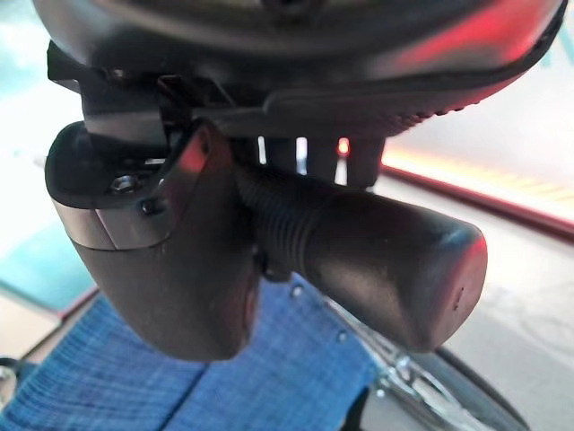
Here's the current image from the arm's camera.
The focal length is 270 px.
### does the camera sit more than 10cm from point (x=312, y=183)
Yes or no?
No.

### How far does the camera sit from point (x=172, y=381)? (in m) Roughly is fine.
Approximately 0.38m.

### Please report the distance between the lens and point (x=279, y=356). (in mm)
Approximately 481mm.

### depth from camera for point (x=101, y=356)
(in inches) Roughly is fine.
Approximately 13in.

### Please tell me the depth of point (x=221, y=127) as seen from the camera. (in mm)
Approximately 73mm.

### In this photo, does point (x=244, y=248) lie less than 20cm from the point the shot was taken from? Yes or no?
Yes.

